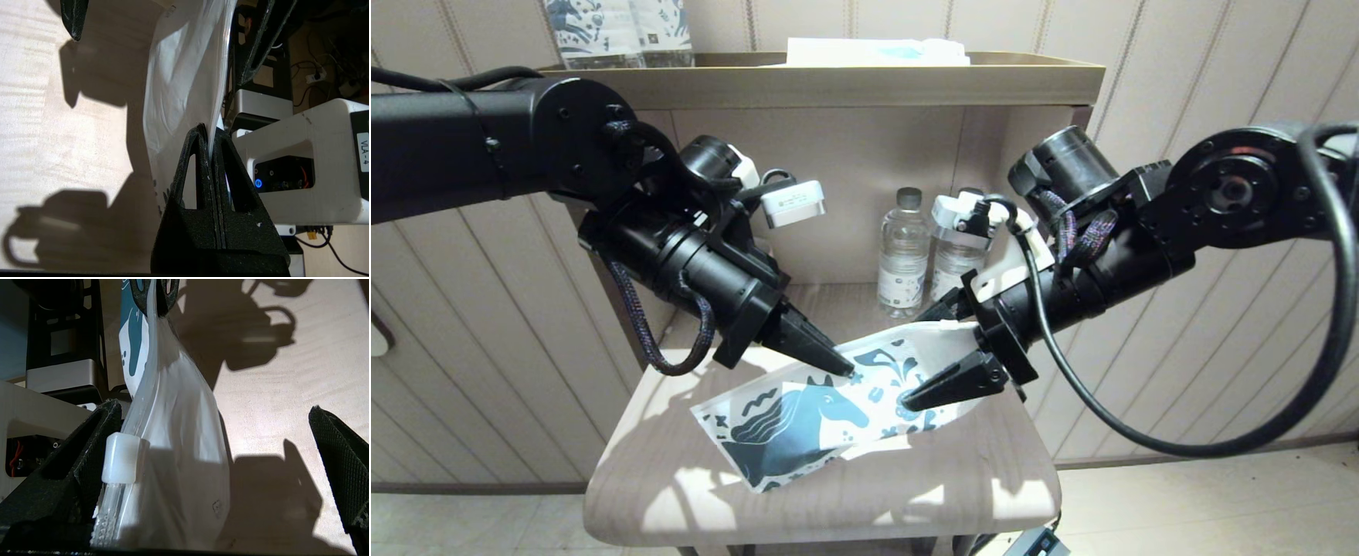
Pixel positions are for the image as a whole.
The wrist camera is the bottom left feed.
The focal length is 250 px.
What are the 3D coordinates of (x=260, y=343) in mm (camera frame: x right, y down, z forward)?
(78, -77, 253)

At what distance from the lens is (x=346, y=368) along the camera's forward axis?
0.741ft

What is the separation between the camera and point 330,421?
9.4 cm

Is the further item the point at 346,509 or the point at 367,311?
the point at 367,311

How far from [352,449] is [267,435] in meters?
0.15

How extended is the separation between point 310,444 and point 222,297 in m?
0.18

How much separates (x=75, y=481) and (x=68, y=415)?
325 mm

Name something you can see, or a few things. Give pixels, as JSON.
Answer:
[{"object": "white zip slider", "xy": [121, 457]}, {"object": "bag", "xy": [182, 432]}]

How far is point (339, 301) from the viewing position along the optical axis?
0.24 metres

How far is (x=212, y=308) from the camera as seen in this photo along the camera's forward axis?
27.5 centimetres

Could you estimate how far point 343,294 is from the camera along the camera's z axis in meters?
0.24

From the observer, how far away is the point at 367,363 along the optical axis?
222 mm

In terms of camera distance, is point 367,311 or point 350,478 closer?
point 350,478

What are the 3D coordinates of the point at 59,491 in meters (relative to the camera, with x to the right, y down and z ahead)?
(-0.034, 0.020, 0.069)

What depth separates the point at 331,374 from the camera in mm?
228

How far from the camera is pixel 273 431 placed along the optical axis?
9.11 inches

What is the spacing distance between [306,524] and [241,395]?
0.13 meters

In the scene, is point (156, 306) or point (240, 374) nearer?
point (156, 306)
